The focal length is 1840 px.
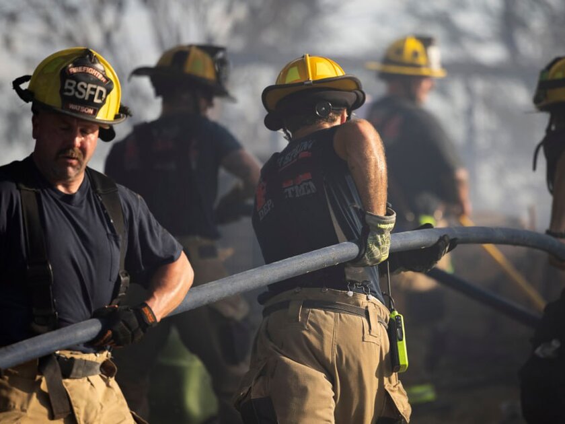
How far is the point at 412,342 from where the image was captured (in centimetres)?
1923

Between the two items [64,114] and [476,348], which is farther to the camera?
[476,348]

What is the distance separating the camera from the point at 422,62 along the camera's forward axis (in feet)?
52.9

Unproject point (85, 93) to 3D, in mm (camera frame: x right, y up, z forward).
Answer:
(-753, 454, 7034)

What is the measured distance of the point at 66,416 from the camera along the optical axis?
6.80 metres

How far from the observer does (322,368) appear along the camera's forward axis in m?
8.15

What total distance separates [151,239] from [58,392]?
110cm

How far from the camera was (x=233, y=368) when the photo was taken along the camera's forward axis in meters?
11.3

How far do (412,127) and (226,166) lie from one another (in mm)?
3937

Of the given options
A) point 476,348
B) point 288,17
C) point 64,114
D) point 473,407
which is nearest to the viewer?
point 64,114

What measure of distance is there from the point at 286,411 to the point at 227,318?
349 cm

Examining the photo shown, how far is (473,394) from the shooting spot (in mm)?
15979

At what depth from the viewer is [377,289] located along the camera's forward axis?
8768mm

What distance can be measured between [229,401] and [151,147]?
1633 mm

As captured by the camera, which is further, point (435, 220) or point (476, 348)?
point (476, 348)

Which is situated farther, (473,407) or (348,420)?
(473,407)

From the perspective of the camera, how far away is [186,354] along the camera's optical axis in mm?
12846

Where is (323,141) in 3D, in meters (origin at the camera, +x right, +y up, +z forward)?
(0.19, 0.33, 8.51)

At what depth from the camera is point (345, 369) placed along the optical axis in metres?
8.15

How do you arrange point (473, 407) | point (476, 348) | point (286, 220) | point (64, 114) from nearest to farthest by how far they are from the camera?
1. point (64, 114)
2. point (286, 220)
3. point (473, 407)
4. point (476, 348)

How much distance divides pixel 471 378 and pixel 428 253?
7.40 m

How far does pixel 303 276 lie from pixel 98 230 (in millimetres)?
1647

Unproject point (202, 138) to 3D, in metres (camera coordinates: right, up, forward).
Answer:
(-0.50, 0.46, 11.42)
